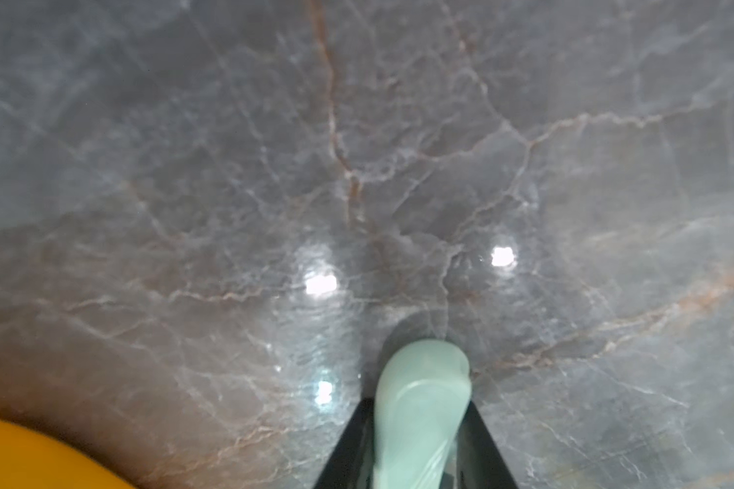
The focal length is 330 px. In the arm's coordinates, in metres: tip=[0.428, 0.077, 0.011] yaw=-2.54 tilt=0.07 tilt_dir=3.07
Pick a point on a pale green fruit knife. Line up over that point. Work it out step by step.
Pale green fruit knife: pixel (420, 434)
Going straight down, the gripper lands at: (413, 419)
Error right in the image ≈ 0.002 m
Error up in the image ≈ 0.006 m, after correcting for the viewing angle (in raw pixels, the point is below the landing spot)
Image right, in the arm's axes = (cos(yaw), sin(yaw)) = (cos(-2.54), sin(-2.54)) = (-0.824, -0.566)
Image up, in the arm's axes = (-sin(yaw), cos(yaw)) = (0.566, -0.824)
Move = error right × image right + error up × image up = 0.002 × (-0.824, -0.566) + 0.006 × (0.566, -0.824) = (0.002, -0.006) m
Goal = tip + move = (0.428, 0.077) + (0.002, -0.006) = (0.430, 0.071) m
Distance to move = √(0.002² + (-0.006)²) = 0.006 m
Lined up before the move (within 0.02 m)? 0.006 < 0.02, so yes
